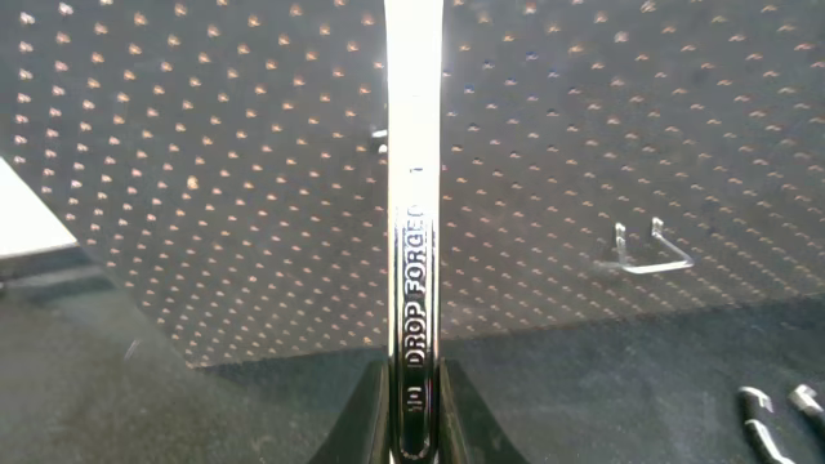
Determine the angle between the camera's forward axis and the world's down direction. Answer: 43 deg
